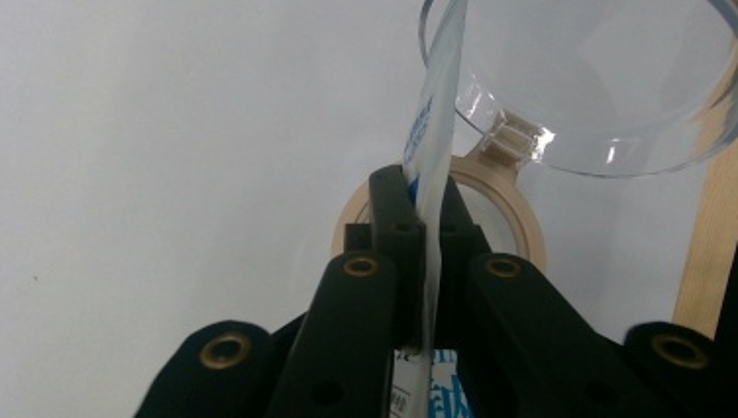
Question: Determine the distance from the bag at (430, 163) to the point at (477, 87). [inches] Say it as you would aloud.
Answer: two inches

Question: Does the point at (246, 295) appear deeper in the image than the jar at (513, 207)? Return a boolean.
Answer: true

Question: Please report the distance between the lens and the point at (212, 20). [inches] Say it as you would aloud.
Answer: eleven inches

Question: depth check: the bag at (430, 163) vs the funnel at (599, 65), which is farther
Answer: the funnel

